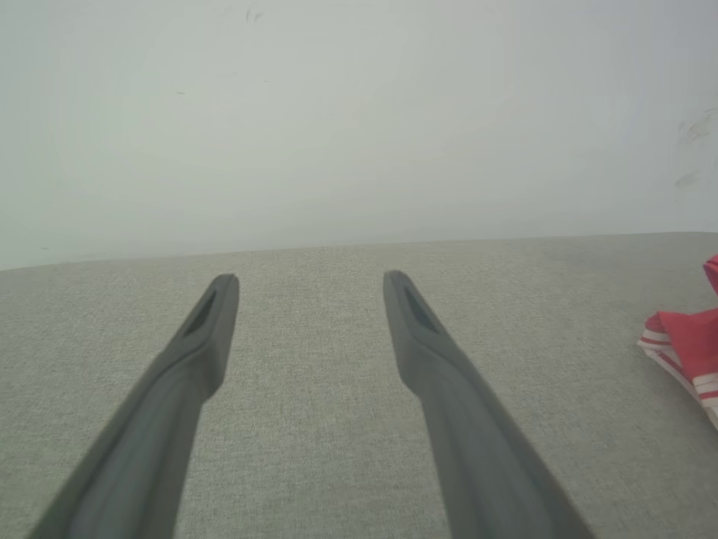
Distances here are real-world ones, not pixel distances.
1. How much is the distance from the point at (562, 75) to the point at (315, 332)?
~554 mm
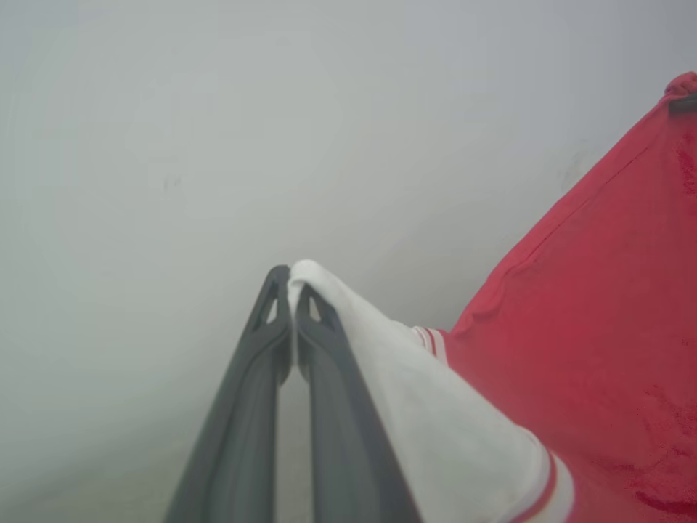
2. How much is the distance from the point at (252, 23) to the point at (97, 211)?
~303 mm
